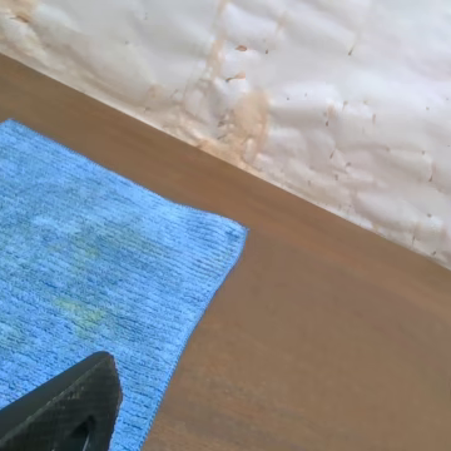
### What's the approach-axis offset to the cloth at (10,251) from the fingertips? (in m) Reply in plain English.
Roughly 0.185m.

### Which way to the cloth at (10,251) from the tool tip, left or right? Reply in plain English.
For the cloth at (10,251), it's left.

